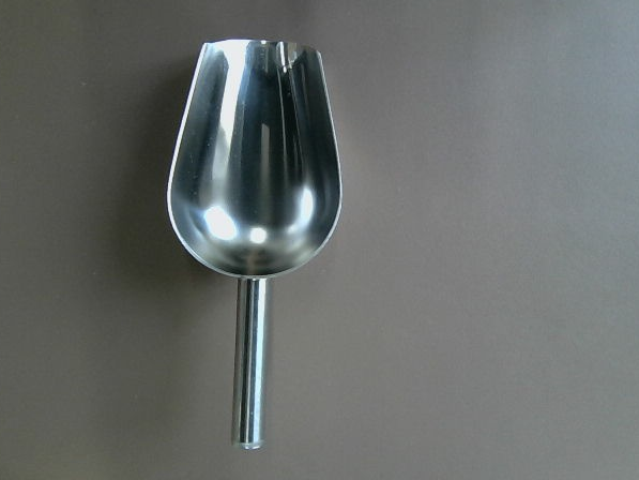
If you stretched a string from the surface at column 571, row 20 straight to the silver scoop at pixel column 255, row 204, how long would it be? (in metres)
0.232
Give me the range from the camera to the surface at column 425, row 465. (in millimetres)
336
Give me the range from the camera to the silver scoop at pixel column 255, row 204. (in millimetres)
290
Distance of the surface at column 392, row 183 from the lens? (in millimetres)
319
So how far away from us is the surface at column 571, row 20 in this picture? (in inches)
12.3
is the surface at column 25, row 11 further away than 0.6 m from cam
No
